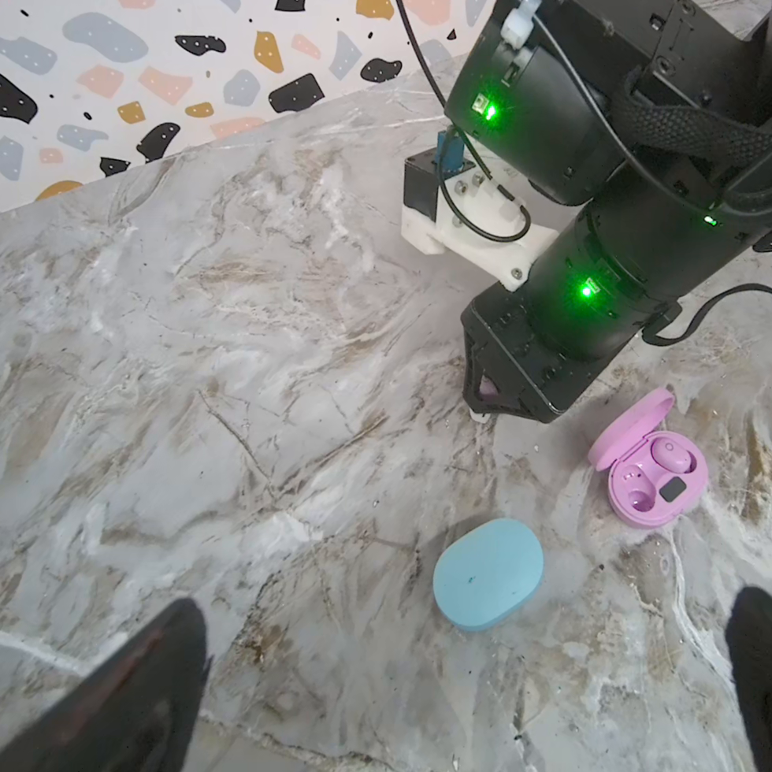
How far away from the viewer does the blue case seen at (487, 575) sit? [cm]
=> 26.8
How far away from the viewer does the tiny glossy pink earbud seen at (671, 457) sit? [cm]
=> 29.9
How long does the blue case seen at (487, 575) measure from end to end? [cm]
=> 5.8
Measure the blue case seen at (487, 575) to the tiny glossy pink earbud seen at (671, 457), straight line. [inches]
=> 4.7
